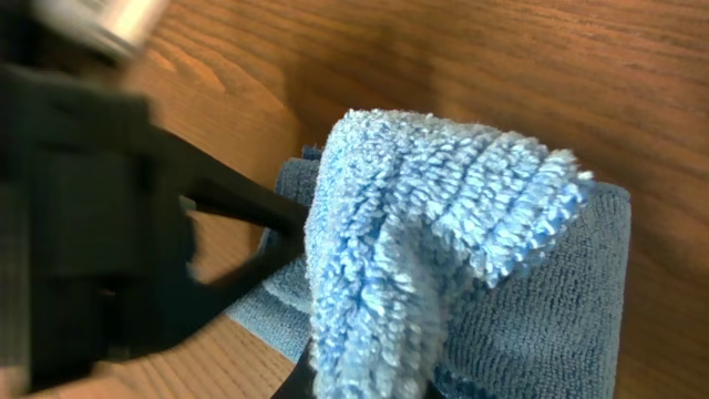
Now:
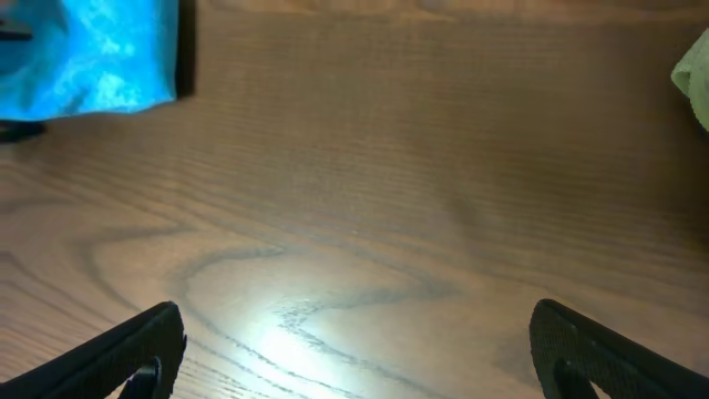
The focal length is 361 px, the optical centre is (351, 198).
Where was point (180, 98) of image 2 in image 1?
out of view
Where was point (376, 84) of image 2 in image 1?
out of view
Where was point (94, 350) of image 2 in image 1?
on the gripper
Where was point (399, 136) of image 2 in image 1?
out of view
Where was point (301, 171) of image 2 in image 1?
out of view
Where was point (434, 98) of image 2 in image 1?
out of view
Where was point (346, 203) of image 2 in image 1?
out of view
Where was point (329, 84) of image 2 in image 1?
out of view
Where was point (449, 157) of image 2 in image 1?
out of view
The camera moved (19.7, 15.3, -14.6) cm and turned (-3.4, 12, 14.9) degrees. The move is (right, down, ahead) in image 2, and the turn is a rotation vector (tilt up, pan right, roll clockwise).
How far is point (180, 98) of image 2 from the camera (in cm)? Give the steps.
Same point in image 1: out of view, so can't triangulate
Depth by eye ≈ 29.4 cm
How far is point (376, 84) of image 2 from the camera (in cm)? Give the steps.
Same point in image 1: out of view, so can't triangulate
Depth by eye ≈ 25.6 cm
